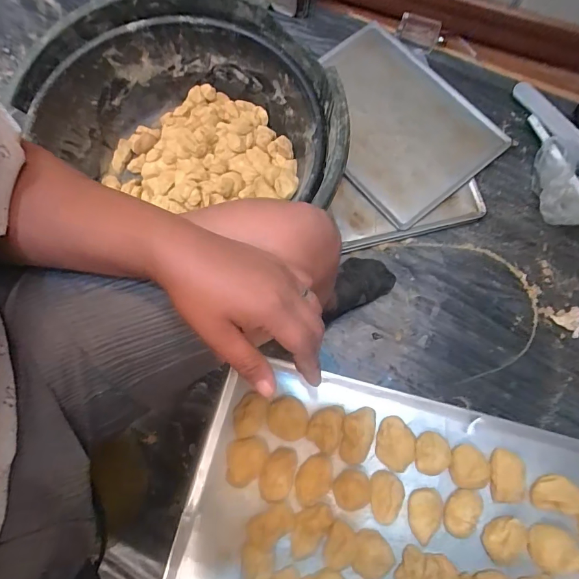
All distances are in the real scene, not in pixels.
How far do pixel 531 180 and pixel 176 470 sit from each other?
0.942 metres

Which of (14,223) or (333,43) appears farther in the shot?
(333,43)

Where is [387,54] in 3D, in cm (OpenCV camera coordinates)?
(23.1, -55.7, 92.4)

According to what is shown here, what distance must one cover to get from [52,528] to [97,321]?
0.160 meters

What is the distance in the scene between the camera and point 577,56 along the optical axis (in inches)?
32.71

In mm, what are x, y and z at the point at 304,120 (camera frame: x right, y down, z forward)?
(31, -339, 783)

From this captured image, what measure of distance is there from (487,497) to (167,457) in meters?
0.559

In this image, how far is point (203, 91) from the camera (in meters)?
0.910

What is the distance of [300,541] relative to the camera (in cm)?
40.2

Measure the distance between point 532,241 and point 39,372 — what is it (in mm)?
873

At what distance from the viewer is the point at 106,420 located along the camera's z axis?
349 millimetres

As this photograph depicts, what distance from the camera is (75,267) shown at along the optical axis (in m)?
0.302

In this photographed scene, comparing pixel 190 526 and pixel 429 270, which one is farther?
pixel 429 270

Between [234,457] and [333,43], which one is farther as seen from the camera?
[333,43]

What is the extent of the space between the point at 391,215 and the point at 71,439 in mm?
709

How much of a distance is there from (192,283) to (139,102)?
821 millimetres

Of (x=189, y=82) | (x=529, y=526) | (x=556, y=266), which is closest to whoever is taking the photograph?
(x=529, y=526)

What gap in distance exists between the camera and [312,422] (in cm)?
43.1

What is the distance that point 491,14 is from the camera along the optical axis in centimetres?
84.2

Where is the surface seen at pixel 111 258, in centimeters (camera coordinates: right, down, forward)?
(-12.9, -2.3, 28.4)

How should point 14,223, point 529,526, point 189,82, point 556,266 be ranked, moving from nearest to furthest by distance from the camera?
1. point 14,223
2. point 529,526
3. point 556,266
4. point 189,82

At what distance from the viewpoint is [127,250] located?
0.275m

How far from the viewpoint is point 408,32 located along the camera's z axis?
921mm
